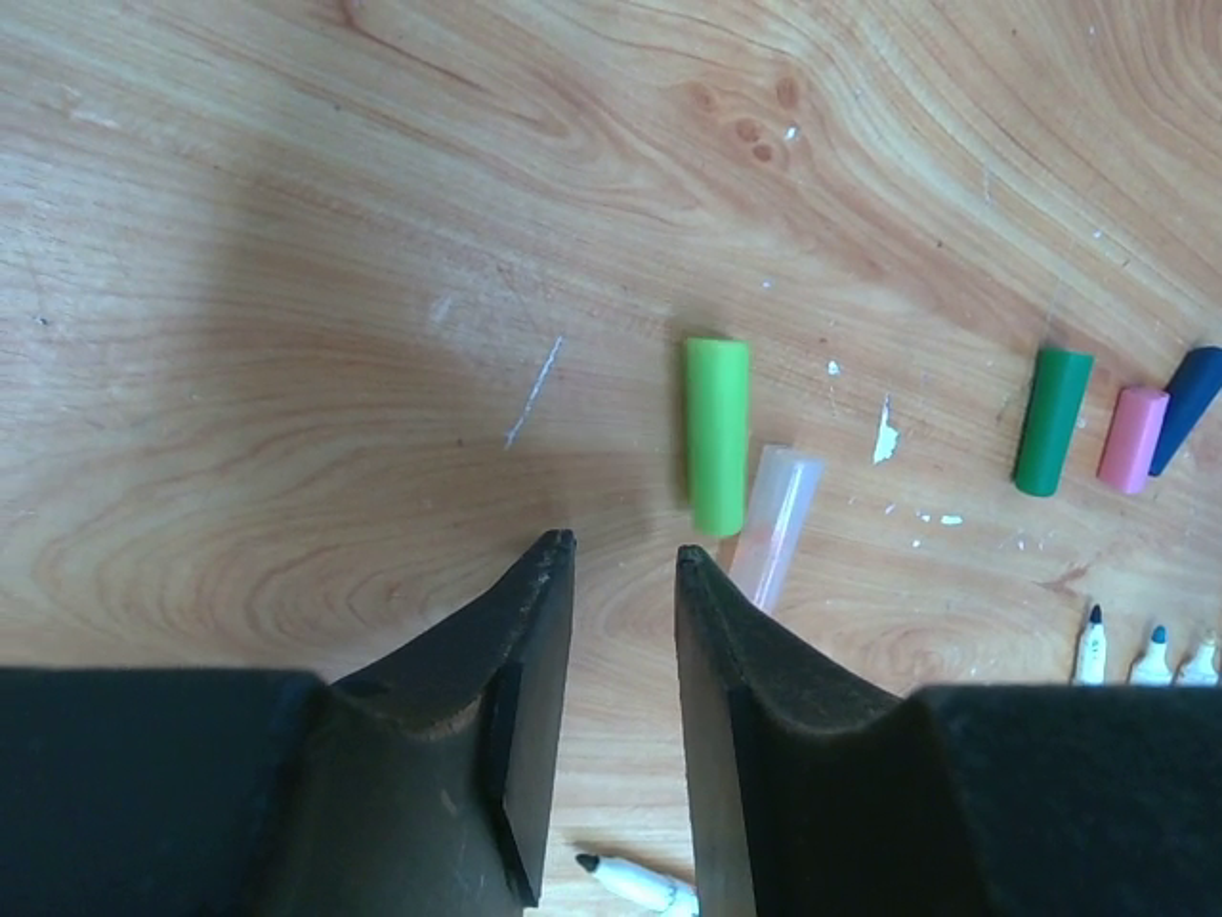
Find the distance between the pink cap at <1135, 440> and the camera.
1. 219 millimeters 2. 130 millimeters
1. 219 millimeters
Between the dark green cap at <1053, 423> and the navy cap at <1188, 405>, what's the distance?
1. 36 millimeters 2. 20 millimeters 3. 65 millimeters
3. 65 millimeters
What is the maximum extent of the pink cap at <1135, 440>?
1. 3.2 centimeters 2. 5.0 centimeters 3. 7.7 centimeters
1. 3.2 centimeters
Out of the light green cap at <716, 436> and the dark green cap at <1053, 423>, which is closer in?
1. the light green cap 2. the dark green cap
1. the light green cap
